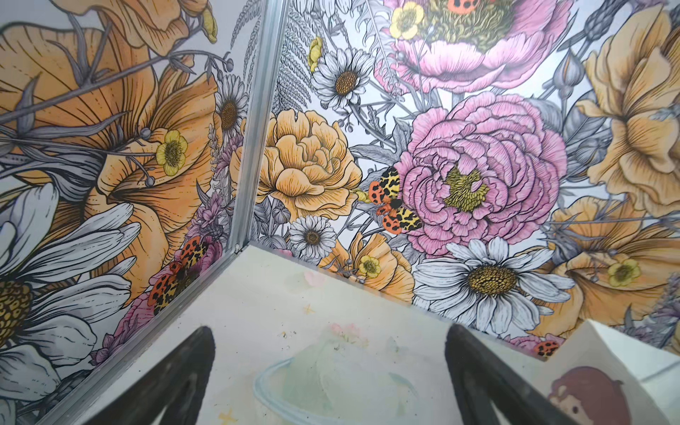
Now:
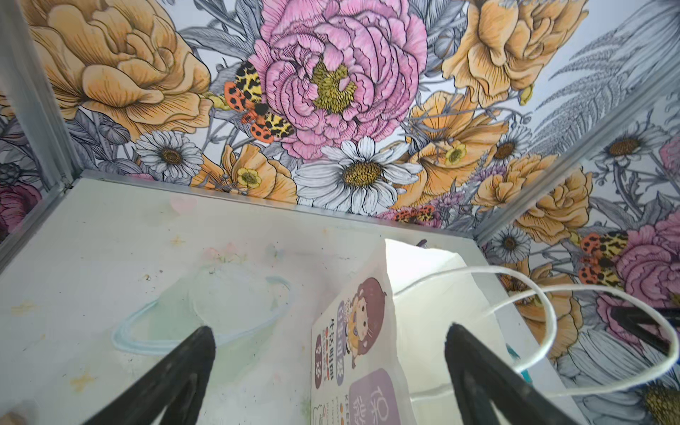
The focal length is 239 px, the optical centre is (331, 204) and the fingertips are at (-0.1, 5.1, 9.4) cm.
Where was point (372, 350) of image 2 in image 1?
out of view
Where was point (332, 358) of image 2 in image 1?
out of view
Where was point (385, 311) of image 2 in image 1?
[632, 405]
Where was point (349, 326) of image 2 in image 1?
out of view
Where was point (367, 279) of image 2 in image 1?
[569, 370]
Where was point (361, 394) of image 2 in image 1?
out of view
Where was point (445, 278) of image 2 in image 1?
out of view
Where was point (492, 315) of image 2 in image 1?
out of view
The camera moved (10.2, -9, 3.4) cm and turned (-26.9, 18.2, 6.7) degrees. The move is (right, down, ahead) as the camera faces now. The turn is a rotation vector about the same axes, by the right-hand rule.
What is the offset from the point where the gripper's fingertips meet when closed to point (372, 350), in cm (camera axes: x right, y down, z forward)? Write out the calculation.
Match in image 1: out of view, so can't triangulate
Depth ≈ 22.9 cm
Right of the camera ≈ 4.0 cm
Down from the camera ≈ 13.1 cm
From the fingertips = (right, down, depth) - fingertips = (4.0, 13.1, 22.9) - (-0.1, 5.1, 9.4) = (4.1, 8.0, 13.5) cm
Between the fingers? no
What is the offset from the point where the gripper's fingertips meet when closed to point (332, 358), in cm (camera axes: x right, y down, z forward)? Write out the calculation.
Match in image 1: out of view, so can't triangulate
Depth ≈ 31.7 cm
Right of the camera ≈ 0.2 cm
Down from the camera ≈ 19.1 cm
From the fingertips = (right, down, depth) - fingertips = (0.2, 19.1, 31.7) - (-0.1, 5.1, 9.4) = (0.3, 14.0, 22.3) cm
Between the fingers? no
